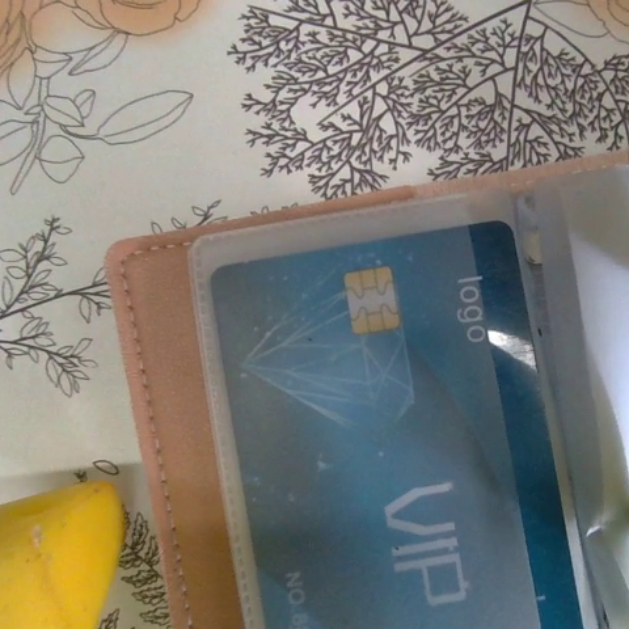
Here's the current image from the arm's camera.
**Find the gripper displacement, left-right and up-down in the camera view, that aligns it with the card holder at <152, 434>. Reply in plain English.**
Needs 4.4cm left and 0.7cm up to point at the card holder at <152, 434>.

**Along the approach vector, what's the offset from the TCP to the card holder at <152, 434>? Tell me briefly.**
1.0cm or so.

